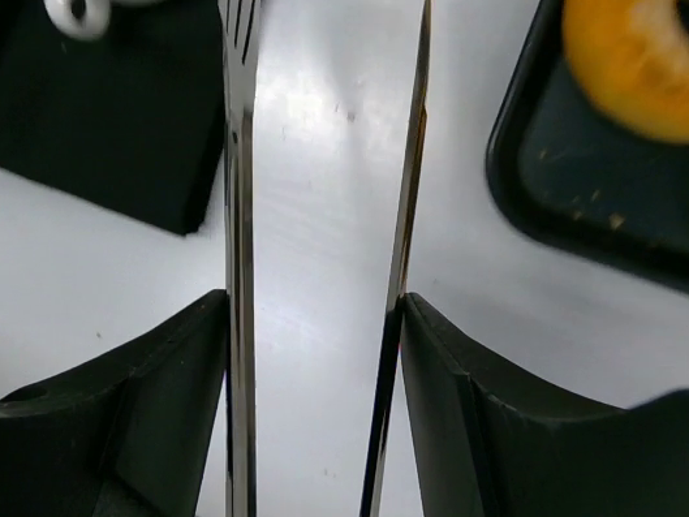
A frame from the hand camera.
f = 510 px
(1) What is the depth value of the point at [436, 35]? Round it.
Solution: 10 inches
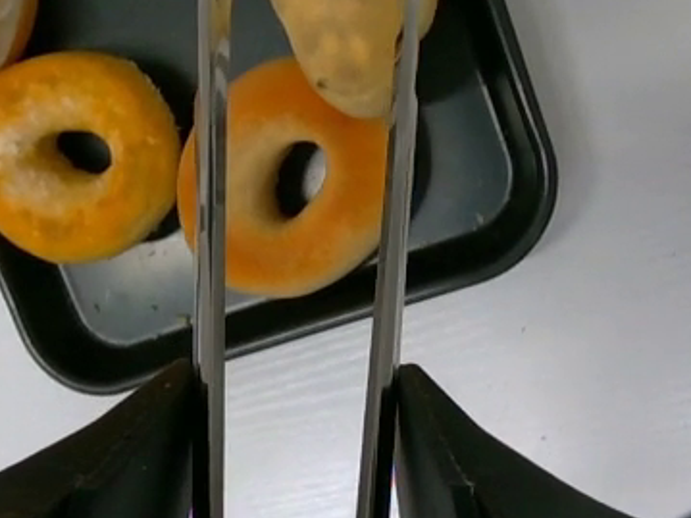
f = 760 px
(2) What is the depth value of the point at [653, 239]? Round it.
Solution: 11 inches
